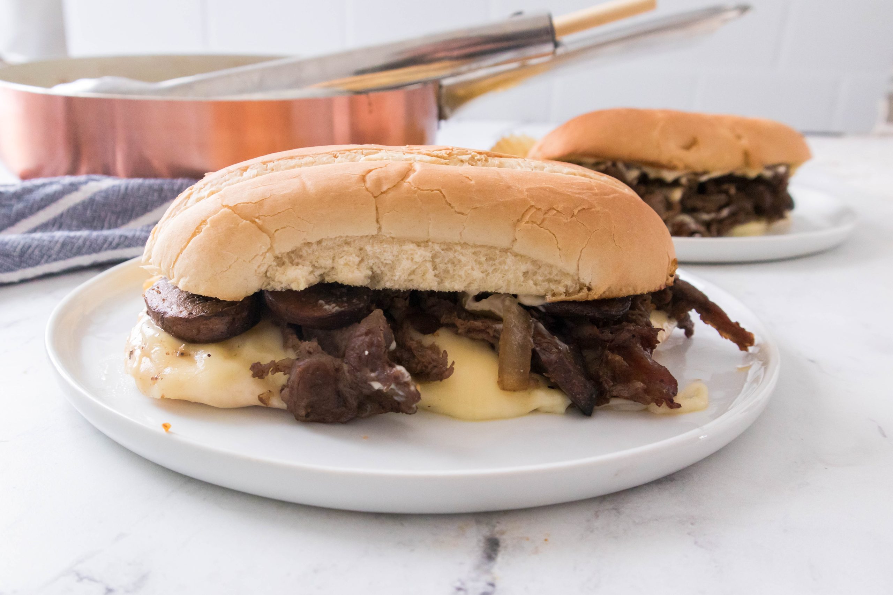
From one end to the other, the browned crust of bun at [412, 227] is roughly 16 centimeters.
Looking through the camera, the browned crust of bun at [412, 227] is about 31 centimeters away.
